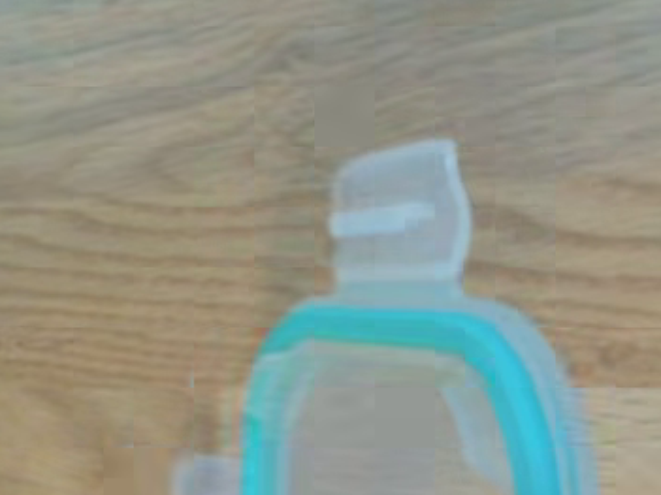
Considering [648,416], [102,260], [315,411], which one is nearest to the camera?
[648,416]

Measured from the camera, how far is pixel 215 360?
282mm

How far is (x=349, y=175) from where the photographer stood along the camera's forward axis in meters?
0.277

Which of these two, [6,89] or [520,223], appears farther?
[6,89]

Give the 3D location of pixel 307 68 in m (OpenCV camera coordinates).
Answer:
(-0.006, -0.044, 0.284)

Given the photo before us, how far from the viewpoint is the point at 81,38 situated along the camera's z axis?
0.993 feet

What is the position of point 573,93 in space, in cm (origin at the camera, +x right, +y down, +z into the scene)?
(5.6, -3.6, 26.4)

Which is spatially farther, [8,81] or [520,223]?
[8,81]

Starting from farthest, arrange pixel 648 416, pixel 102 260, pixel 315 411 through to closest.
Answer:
pixel 102 260 > pixel 315 411 > pixel 648 416

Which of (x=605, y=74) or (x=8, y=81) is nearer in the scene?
(x=605, y=74)

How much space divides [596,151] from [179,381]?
0.116m

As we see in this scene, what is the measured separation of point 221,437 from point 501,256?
83mm

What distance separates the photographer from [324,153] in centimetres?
28.0

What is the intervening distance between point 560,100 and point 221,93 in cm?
8.5

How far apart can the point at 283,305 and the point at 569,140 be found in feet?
0.260

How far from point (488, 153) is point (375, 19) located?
4.4 centimetres

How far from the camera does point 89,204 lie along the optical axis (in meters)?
0.297

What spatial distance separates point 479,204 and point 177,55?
3.48 inches

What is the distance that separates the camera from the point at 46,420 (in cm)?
29.4

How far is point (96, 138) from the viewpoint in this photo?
0.298 m

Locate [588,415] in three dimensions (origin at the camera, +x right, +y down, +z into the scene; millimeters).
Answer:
(59, 38, 255)

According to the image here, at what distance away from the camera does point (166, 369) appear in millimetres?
286

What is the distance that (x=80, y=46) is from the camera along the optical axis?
303 mm
